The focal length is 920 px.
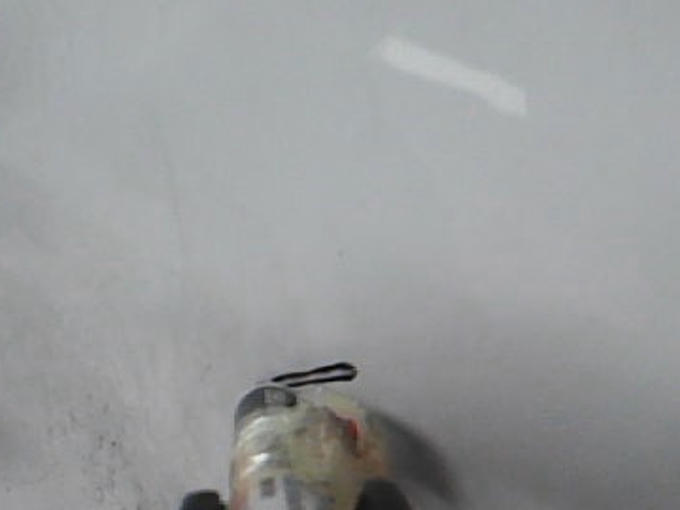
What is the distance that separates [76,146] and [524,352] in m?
0.137

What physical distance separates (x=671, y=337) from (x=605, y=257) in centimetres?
1.7

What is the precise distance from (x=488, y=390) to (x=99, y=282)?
0.117 m

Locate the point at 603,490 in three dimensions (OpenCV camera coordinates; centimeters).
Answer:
(4.7, 4.2, 16.5)

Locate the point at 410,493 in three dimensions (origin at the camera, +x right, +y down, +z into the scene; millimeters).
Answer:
(15, 50, 191)

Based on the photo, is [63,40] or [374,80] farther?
[63,40]

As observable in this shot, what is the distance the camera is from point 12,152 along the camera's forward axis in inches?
10.46

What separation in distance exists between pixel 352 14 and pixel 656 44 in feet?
0.199

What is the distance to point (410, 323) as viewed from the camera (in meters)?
0.186

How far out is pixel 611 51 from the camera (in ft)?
0.520

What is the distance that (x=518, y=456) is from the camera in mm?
175

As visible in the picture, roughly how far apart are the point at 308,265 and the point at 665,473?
0.270ft

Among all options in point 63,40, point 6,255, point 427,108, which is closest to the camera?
point 427,108

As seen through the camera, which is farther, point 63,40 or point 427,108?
point 63,40

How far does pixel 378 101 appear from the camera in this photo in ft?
0.611

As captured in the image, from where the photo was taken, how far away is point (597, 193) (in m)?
0.162

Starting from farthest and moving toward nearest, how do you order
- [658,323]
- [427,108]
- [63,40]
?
[63,40] → [427,108] → [658,323]

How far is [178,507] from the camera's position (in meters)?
0.234

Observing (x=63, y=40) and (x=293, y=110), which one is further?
(x=63, y=40)

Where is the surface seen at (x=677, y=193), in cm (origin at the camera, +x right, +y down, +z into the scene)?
(5.4, -1.0, 15.4)

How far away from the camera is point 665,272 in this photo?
156 mm

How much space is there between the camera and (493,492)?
7.03 inches
